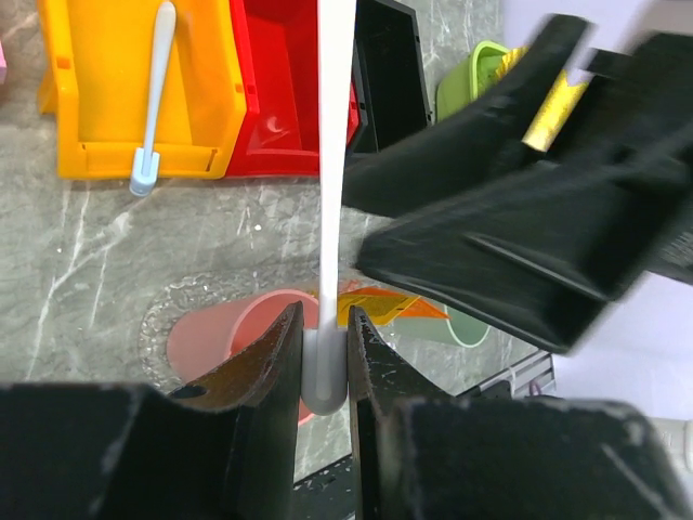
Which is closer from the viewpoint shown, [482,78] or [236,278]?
[236,278]

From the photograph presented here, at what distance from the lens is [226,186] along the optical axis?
1.277ft

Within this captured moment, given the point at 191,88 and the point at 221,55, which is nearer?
the point at 221,55

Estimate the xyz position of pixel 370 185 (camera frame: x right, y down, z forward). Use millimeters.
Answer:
(11, -33, 183)

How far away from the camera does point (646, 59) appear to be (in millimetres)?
147

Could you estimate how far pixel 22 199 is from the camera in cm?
28.4

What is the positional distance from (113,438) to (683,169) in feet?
0.469

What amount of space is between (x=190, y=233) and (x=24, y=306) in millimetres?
128

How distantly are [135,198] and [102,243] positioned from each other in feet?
0.143

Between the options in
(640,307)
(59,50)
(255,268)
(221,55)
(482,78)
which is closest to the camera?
(59,50)

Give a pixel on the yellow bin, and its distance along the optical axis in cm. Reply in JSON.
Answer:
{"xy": [119, 98], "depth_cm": 32.7}

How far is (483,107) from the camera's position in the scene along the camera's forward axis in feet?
0.582

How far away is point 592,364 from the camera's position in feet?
2.578

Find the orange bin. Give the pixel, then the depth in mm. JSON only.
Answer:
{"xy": [92, 119], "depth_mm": 313}

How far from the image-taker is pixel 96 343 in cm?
30.9

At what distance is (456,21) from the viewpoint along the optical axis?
0.689 m

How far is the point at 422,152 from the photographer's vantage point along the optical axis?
18.0 centimetres

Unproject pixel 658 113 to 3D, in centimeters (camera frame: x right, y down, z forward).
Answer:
(8.8, -4.2, 11.8)

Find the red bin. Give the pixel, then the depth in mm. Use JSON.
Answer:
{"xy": [276, 108], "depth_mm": 430}

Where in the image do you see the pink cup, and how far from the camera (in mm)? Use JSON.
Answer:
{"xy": [217, 347], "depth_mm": 246}

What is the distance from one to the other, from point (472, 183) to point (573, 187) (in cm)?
7.3

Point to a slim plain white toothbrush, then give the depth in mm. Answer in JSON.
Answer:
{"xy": [336, 130], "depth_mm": 148}
